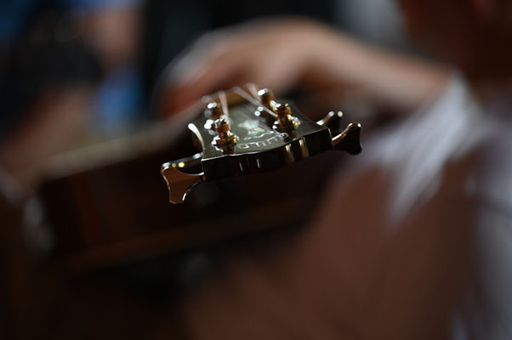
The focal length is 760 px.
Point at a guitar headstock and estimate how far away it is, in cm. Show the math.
Position in the image: (252, 138)
Edge pixels: (162, 166), (357, 123)
Apparent span = √((357 − 162)² + (166 − 123)²) = 200 px
True span ≈ 9.4 cm
Depth = focal length × true span ÷ apparent span = 760 × 9.4 ÷ 200 = 35.7 cm
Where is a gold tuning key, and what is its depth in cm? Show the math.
Position in the image: (182, 177)
Edge pixels: (169, 200), (199, 153)
Apparent span = √((199 − 169)² + (200 − 153)²) = 56 px
True span ≈ 2.6 cm
Depth = focal length × true span ÷ apparent span = 760 × 2.6 ÷ 56 = 35.3 cm
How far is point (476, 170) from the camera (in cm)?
47.8
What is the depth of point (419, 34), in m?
0.531
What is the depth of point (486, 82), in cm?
53.2
